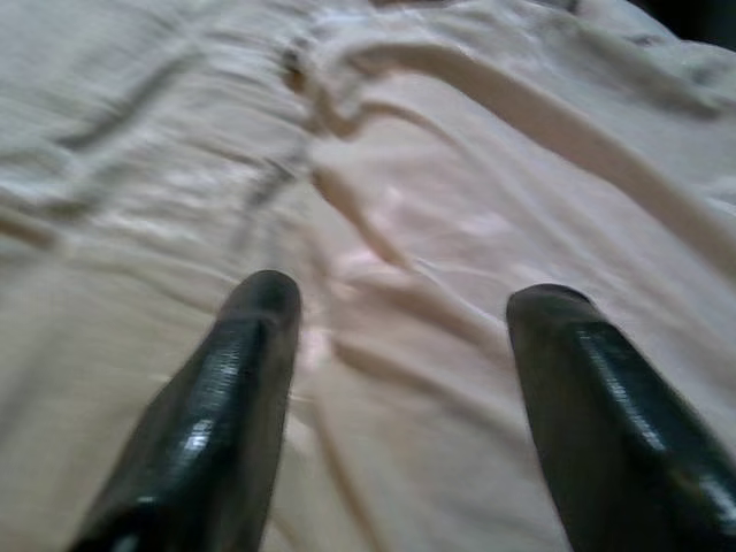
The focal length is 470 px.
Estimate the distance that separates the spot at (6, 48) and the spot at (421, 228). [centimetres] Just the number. 37.0
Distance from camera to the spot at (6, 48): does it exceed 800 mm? no
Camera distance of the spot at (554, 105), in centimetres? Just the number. 29.2
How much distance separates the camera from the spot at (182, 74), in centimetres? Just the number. 39.3
